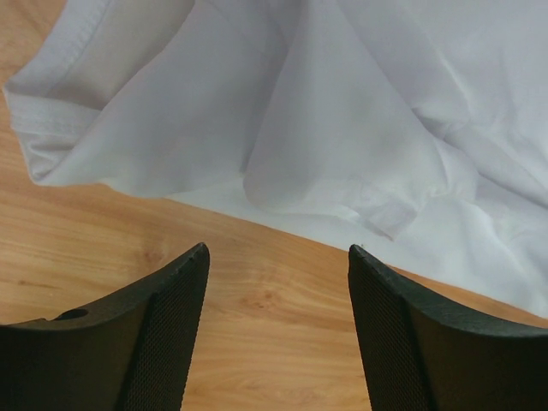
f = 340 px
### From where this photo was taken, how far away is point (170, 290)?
9.7 cm

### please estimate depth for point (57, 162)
14.7 cm

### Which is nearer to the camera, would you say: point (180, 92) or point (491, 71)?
Point (180, 92)

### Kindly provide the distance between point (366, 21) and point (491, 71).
10.1 cm

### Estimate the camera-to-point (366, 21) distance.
16.7 cm

